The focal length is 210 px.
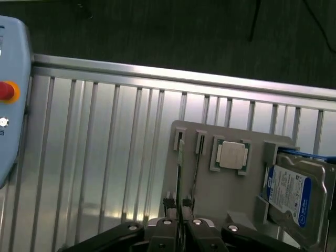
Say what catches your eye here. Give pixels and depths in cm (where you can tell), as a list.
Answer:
- square silver CPU [231, 155]: 33.6 cm
- grey holder [210, 189]: 35.0 cm
- slatted table [104, 157]: 36.3 cm
- blue-labelled hard drive [289, 196]: 26.7 cm
- red button [5, 90]

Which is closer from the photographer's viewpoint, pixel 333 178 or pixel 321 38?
pixel 333 178

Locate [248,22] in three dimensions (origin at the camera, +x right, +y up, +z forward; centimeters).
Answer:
(46.8, 61.7, 119.1)

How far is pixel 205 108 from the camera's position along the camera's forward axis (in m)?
0.363

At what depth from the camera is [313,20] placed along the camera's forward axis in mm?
1194

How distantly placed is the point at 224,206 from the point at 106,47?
1.133 metres

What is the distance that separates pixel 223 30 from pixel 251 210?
1.116 metres

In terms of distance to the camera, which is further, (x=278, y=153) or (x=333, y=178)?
(x=278, y=153)

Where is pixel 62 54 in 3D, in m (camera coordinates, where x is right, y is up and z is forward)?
(-0.615, 0.432, 1.202)

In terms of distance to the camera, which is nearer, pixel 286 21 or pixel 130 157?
pixel 130 157

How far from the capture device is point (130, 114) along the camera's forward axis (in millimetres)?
362

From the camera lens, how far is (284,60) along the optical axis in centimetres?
118.3

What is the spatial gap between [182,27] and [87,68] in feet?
3.233

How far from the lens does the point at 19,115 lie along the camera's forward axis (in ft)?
1.075

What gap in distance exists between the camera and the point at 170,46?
119.0 cm

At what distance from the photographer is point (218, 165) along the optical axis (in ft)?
1.115

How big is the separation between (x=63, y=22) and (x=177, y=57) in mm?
705

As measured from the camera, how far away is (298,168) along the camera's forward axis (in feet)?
0.845
